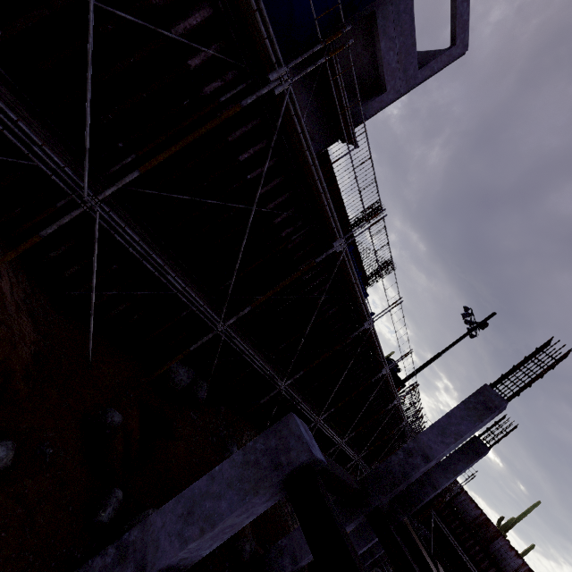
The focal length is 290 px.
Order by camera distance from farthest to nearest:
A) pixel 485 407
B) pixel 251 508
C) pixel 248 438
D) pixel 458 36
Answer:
pixel 458 36, pixel 248 438, pixel 485 407, pixel 251 508

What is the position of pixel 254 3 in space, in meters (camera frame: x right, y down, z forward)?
(-0.48, -4.26, 4.30)

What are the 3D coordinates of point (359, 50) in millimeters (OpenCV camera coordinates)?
(3480, -11116, 13500)

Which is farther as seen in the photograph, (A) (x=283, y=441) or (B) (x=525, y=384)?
(B) (x=525, y=384)

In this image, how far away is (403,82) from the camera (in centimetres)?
1306

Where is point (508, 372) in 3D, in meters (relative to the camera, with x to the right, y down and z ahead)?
(5.90, 2.29, 7.60)

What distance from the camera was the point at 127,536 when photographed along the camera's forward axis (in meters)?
3.78

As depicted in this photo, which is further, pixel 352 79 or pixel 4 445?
pixel 352 79

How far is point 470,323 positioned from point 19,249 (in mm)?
28470

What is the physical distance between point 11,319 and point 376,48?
15318 millimetres

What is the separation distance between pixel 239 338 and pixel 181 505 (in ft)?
16.6

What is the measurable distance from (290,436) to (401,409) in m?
16.4

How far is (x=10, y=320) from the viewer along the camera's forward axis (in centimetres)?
492

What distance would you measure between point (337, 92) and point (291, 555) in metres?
14.6

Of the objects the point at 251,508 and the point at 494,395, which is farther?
the point at 494,395

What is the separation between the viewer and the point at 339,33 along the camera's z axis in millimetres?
5012

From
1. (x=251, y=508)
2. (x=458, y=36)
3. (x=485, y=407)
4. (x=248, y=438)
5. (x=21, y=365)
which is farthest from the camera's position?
(x=458, y=36)

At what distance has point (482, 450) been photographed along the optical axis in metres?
10.6

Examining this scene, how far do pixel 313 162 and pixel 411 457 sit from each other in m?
7.57

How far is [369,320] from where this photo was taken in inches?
407

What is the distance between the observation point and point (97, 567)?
368 centimetres

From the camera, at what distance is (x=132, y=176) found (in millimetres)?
4816

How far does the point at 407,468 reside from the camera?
279 inches
